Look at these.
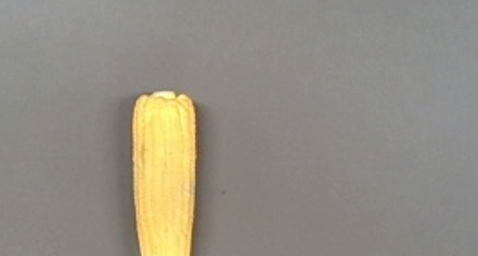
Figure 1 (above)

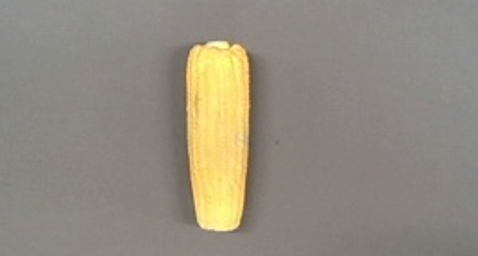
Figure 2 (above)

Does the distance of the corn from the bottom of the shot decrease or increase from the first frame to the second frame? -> Increase.
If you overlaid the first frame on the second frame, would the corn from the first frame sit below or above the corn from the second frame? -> Below.
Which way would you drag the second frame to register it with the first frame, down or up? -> Down.
